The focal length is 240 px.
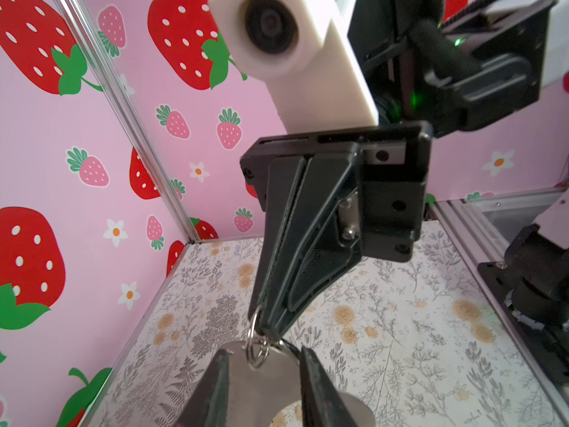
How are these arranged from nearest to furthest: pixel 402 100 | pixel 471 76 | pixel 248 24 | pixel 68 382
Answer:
pixel 248 24, pixel 471 76, pixel 402 100, pixel 68 382

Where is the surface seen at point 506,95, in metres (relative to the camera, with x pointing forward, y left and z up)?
(0.174, -0.145, 0.072)

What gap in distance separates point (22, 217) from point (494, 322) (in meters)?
0.807

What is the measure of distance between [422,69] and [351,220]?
0.122 meters

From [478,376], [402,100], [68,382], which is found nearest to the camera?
[402,100]

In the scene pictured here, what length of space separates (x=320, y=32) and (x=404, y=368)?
44.5 cm

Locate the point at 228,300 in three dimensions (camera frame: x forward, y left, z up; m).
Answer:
(0.551, 0.135, -0.194)

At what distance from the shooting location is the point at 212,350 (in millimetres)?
458

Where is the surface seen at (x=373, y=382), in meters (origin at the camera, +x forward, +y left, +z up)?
(0.371, -0.136, -0.245)

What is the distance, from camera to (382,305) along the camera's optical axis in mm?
465

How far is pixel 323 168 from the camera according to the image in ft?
0.378

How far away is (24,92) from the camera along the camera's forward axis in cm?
40.0

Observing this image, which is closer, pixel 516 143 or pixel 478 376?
pixel 478 376

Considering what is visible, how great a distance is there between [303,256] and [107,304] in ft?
1.944

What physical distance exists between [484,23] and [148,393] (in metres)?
0.639

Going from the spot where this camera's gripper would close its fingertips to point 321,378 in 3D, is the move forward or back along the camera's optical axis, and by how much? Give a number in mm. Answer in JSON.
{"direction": "back", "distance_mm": 17}

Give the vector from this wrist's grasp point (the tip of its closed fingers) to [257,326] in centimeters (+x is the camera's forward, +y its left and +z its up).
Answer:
(0.2, 0.3, 1.3)

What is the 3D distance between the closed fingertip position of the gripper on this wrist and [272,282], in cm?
2.9

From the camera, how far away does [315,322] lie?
465 millimetres

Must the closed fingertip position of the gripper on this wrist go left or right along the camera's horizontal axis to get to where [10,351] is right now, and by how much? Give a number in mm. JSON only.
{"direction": "left", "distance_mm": 426}

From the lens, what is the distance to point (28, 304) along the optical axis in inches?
14.31

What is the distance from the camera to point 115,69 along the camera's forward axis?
55.6cm

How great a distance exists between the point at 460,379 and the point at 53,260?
27.64 inches

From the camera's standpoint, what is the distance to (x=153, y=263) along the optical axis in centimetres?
64.4

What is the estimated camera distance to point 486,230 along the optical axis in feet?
1.853

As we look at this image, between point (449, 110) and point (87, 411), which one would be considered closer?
point (449, 110)
